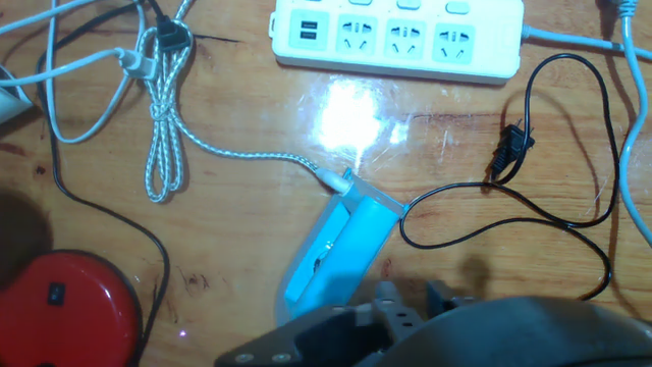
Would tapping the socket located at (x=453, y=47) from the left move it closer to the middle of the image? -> No.
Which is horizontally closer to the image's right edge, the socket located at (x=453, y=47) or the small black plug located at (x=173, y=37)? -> The socket.
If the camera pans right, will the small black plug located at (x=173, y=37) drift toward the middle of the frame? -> No.
